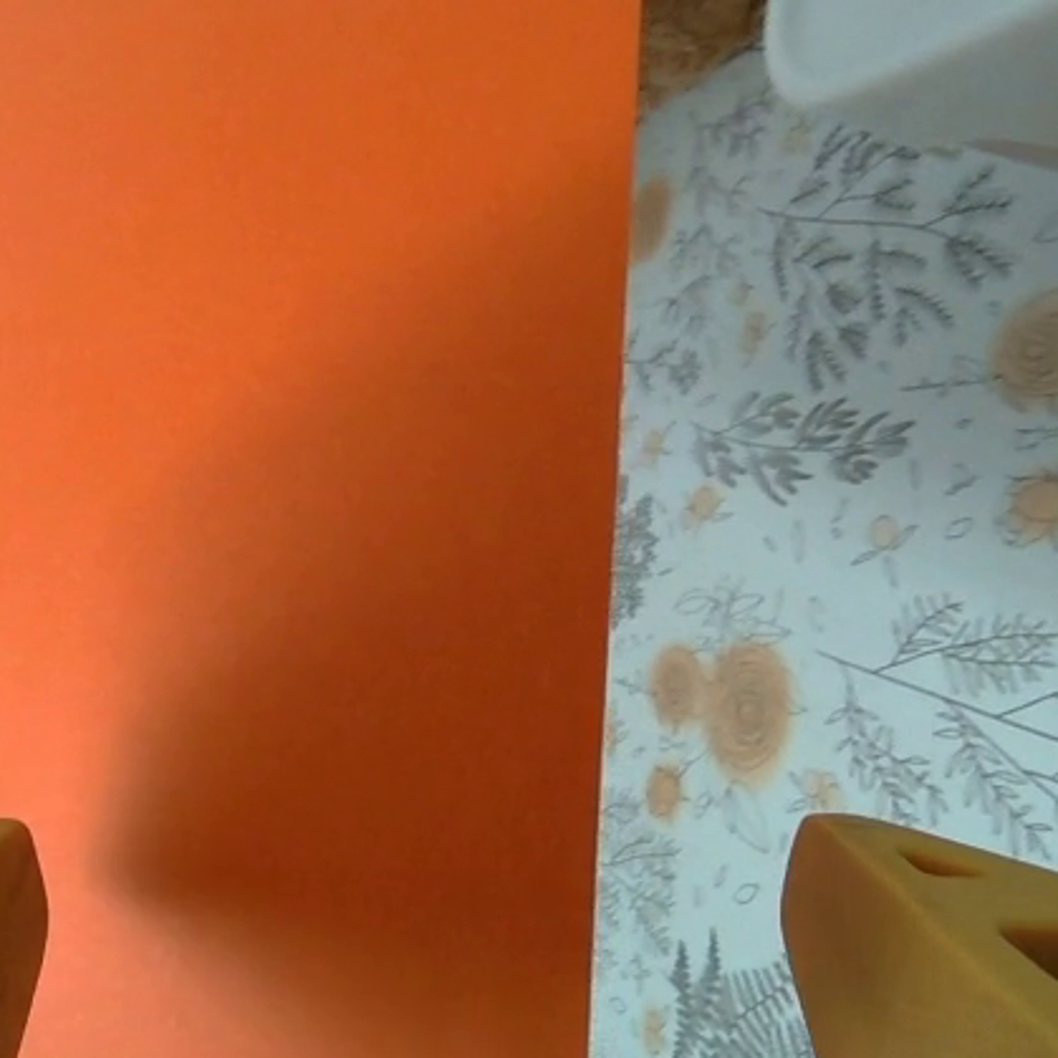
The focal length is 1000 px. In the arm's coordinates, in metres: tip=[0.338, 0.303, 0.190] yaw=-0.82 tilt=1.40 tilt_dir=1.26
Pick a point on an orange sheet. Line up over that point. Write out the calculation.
Orange sheet: at (268, 175)
Going straight down, the gripper lands at: (415, 865)
Offset right in the image ≈ 0.031 m, ignoring height (the point only appears left of the landing spot because of the viewpoint)
Offset up in the image ≈ 0.052 m
Image right, in the arm's axes = (cos(yaw), sin(yaw)) = (cos(-0.82), sin(-0.82)) = (0.682, -0.731)
Image up, in the arm's axes = (-sin(yaw), cos(yaw)) = (0.731, 0.682)
Move = offset right * image right + offset up * image up = 0.031 * (0.682, -0.731) + 0.052 * (0.731, 0.682) = (0.059, 0.013) m
Goal = tip + move = (0.338, 0.303) + (0.059, 0.013) = (0.397, 0.316) m
Length of the move = sqrt(0.059^2 + 0.013^2) = 0.060 m
Lined up before the move (within 0.02 m)? 0.060 >= 0.02, so no
